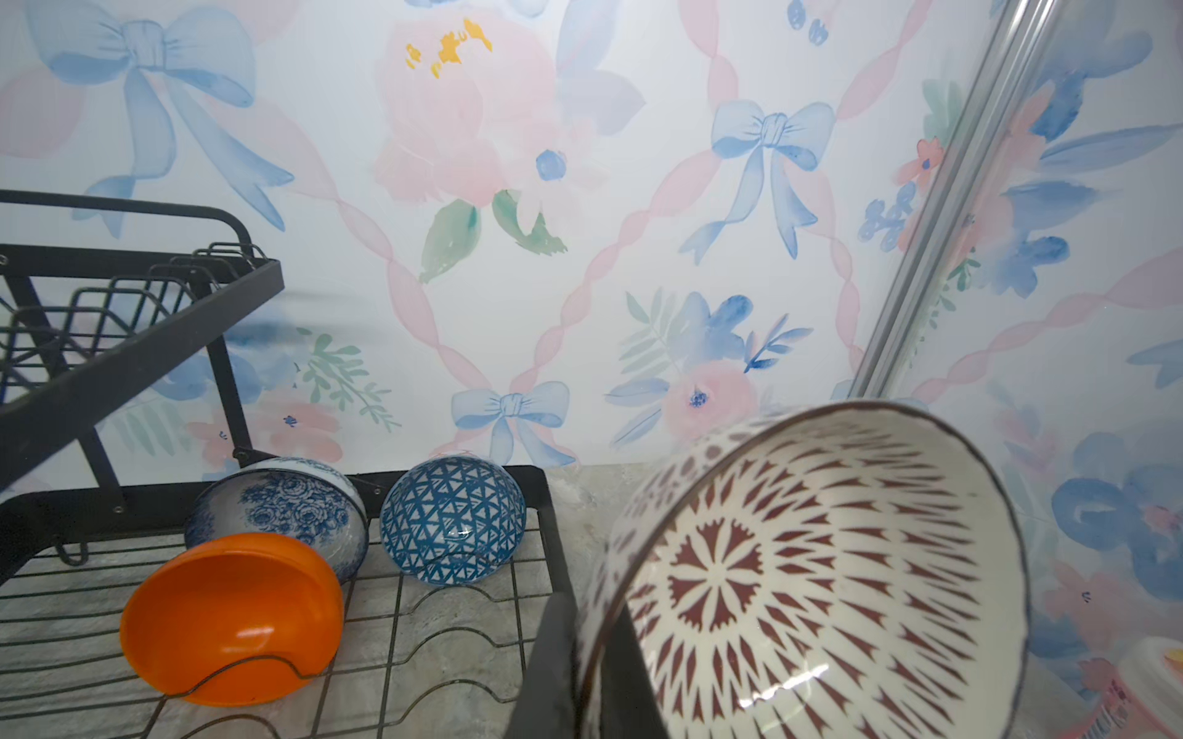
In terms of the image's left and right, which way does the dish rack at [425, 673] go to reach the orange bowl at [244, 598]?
left

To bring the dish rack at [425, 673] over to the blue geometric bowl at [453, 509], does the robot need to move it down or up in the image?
up

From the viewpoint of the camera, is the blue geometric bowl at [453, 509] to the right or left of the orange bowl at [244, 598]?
right

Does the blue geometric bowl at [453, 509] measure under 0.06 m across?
no

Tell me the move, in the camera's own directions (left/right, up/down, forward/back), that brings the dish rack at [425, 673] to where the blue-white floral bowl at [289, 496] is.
left: 0.132 m / up: 0.109 m / forward: 0.046 m

